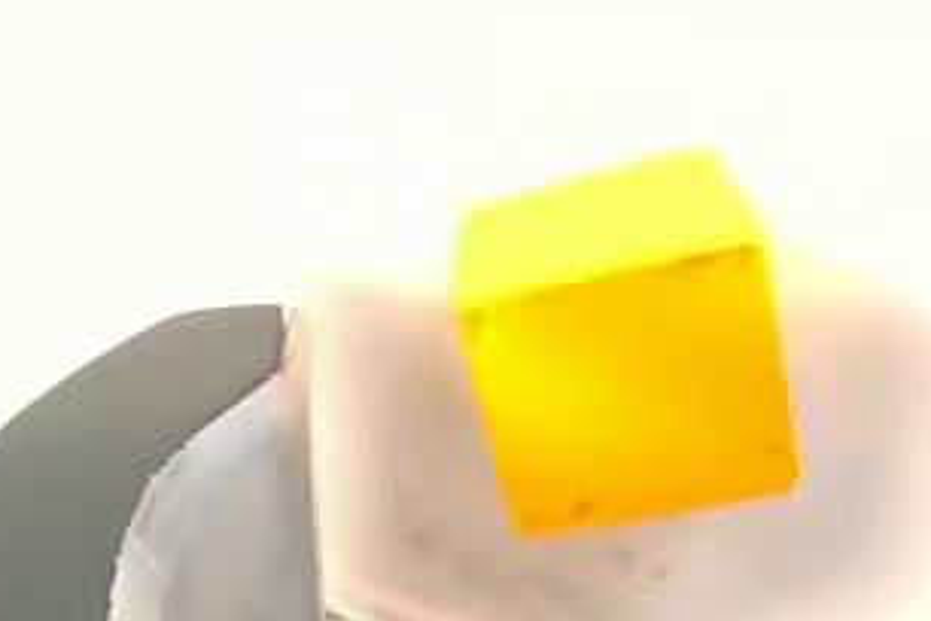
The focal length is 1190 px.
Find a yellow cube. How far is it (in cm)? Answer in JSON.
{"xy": [610, 293], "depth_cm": 14.7}
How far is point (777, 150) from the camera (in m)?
0.167
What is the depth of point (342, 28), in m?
0.171
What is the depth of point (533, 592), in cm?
21.2
